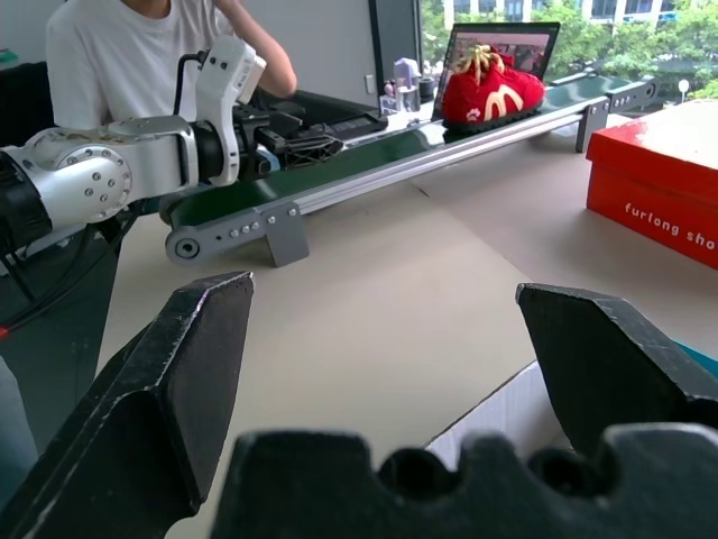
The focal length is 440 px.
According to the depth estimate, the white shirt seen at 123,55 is 0.896m from the camera.
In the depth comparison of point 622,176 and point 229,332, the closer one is point 229,332.
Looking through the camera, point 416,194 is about 0.563m away.
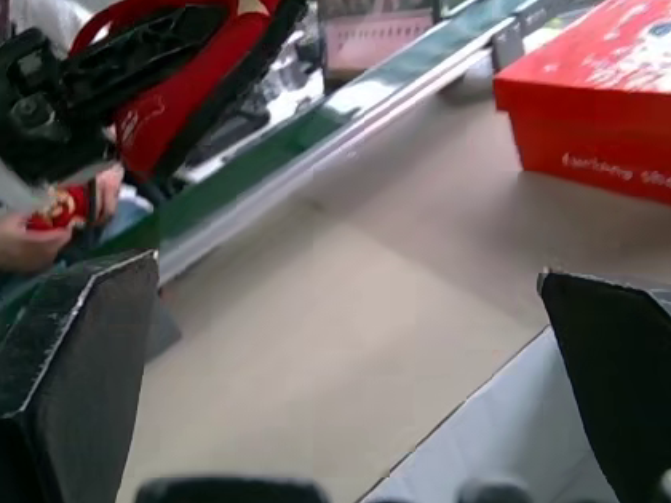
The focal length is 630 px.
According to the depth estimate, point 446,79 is 0.600m from the camera.
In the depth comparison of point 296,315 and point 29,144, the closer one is point 29,144.
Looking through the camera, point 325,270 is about 0.507m away.
